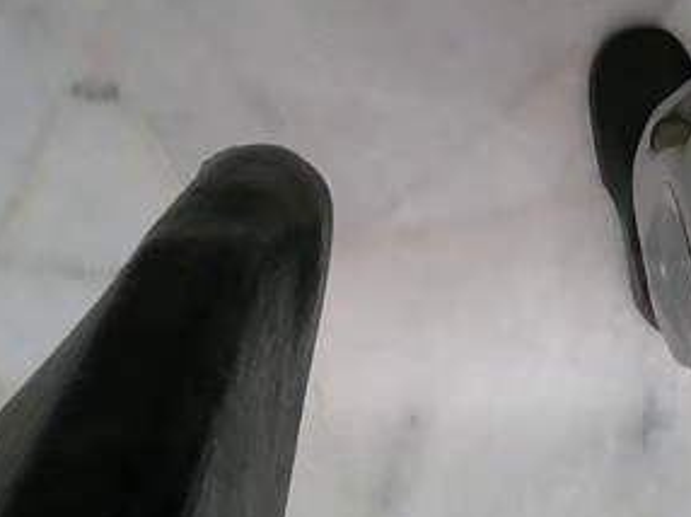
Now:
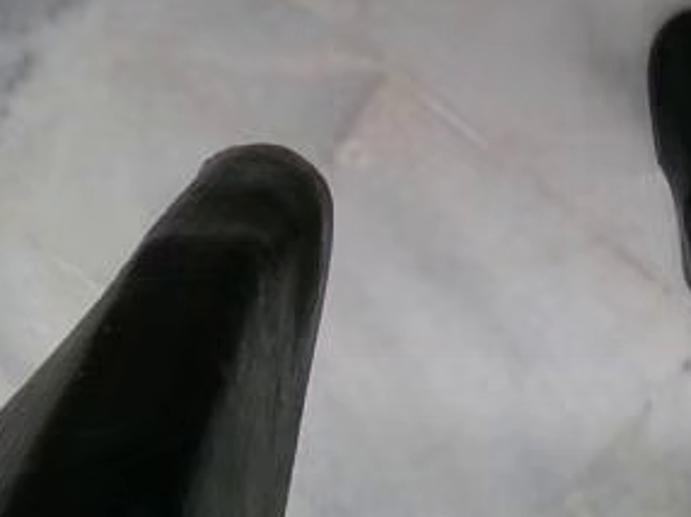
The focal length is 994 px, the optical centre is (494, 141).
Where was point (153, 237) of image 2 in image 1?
on the gripper
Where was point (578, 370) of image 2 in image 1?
out of view
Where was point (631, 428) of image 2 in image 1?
out of view
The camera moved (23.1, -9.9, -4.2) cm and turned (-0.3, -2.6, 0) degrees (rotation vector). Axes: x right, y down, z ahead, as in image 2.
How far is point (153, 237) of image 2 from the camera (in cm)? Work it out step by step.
Same point in image 1: it moves with the camera, so can't triangulate
Depth ≈ 7.8 cm
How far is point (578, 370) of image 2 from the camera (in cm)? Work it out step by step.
Same point in image 1: out of view, so can't triangulate
Depth ≈ 64.1 cm
